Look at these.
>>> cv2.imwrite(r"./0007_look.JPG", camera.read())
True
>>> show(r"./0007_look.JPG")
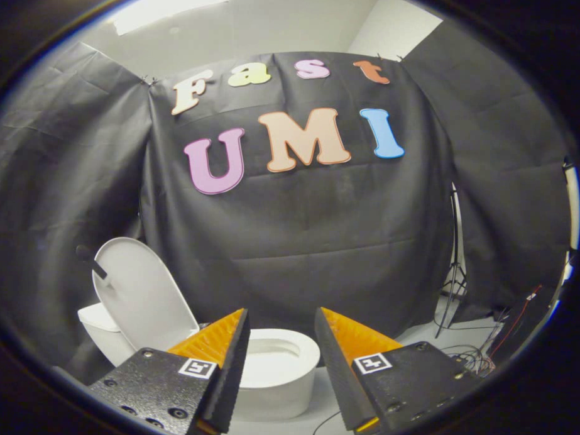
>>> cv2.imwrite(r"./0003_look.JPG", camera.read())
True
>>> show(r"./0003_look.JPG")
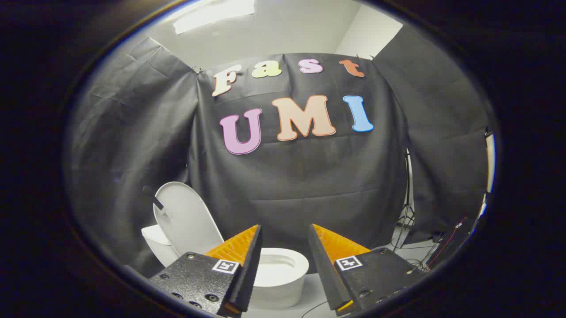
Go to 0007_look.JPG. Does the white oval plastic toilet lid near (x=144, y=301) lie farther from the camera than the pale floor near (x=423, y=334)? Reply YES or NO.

NO.

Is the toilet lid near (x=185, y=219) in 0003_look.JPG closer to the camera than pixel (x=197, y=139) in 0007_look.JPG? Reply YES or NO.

YES.

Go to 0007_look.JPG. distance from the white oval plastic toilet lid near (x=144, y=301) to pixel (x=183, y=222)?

About 18.0 inches.

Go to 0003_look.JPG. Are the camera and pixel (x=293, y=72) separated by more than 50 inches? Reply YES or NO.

NO.

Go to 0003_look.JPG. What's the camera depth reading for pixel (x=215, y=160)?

About 33.2 inches.

